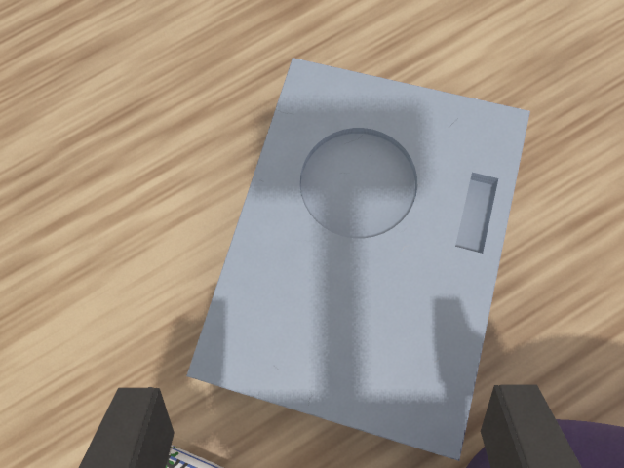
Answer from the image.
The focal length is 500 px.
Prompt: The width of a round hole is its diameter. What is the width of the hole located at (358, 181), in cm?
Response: ~5.3 cm

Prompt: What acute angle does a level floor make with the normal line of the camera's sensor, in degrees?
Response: ~75 degrees

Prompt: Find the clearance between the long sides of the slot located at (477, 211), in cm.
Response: ~1.2 cm

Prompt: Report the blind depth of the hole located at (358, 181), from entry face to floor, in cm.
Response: ~0.6 cm

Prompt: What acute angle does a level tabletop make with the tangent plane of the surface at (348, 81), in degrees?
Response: ~0 degrees

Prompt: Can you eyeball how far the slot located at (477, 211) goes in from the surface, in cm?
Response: ~0.9 cm

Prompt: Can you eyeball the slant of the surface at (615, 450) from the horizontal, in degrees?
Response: ~90 degrees

